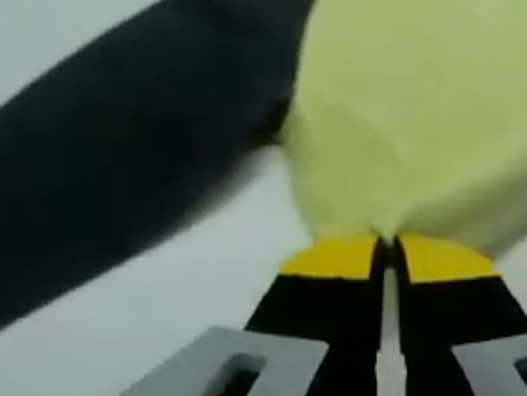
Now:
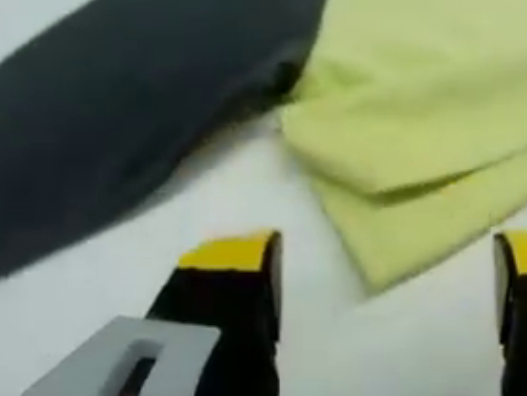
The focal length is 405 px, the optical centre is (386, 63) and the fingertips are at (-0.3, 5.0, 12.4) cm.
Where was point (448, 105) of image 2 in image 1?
[426, 133]
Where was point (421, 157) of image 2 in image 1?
[408, 182]
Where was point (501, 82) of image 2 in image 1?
[472, 108]
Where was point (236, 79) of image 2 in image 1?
[227, 120]
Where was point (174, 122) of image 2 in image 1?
[174, 164]
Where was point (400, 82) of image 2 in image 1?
[381, 115]
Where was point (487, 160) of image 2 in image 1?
[470, 181]
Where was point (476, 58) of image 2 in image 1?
[447, 87]
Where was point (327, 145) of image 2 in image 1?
[321, 177]
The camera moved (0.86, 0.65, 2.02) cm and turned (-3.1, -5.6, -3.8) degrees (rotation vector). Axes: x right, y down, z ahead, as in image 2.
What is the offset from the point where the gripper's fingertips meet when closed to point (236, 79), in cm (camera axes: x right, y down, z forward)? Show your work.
Same point in image 1: (227, 120)
Lens distortion: too large to triangulate
Depth: about 18.0 cm
Right of the camera: about -7.0 cm
Down from the camera: about 0.7 cm
Offset = (right, down, depth) - fingertips = (-7.0, 0.7, 18.0) - (-0.3, 5.0, 12.4) = (-6.7, -4.3, 5.6) cm
Between the fingers? no
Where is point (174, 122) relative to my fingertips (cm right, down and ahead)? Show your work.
Same point in image 1: (174, 164)
Lens distortion: too large to triangulate
Depth: about 16.1 cm
Right of the camera: about -9.4 cm
Down from the camera: about 2.7 cm
Offset = (right, down, depth) - fingertips = (-9.4, 2.7, 16.1) - (-0.3, 5.0, 12.4) = (-9.1, -2.3, 3.7) cm
Between the fingers? no
